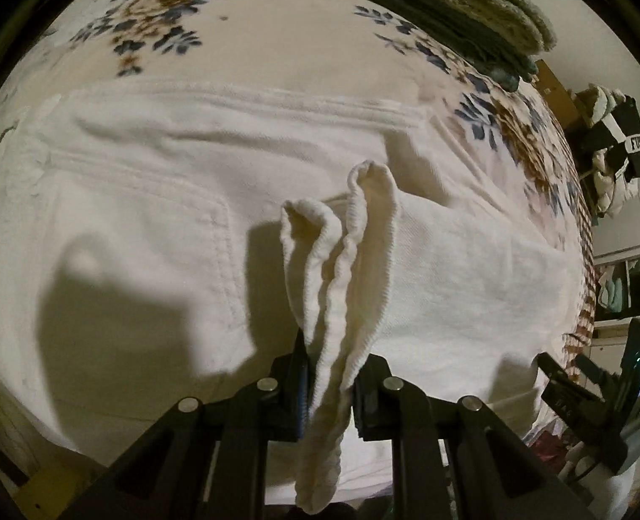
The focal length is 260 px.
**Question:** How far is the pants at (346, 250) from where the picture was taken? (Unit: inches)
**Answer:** 3.7 in

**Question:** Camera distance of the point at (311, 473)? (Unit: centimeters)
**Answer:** 8.1 cm

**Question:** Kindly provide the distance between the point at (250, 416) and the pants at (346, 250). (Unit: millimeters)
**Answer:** 64 mm

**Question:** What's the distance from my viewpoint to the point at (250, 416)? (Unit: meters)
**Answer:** 0.062 m

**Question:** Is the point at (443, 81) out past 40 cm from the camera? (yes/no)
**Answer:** No

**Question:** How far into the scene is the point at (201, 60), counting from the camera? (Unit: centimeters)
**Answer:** 12.0 cm

